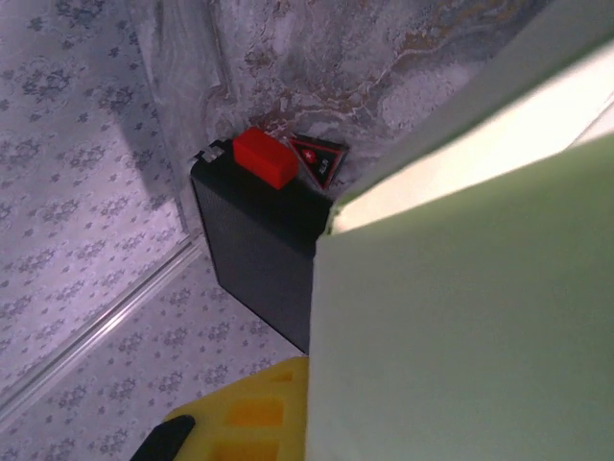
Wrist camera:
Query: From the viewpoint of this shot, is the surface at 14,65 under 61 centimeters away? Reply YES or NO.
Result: YES
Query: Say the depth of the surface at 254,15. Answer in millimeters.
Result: 285 millimeters
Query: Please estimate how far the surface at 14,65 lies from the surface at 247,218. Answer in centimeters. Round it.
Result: 27 centimeters
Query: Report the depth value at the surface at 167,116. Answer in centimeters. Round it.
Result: 49 centimeters
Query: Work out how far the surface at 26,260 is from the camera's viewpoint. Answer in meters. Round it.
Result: 0.52 meters
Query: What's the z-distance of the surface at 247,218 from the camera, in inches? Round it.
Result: 15 inches
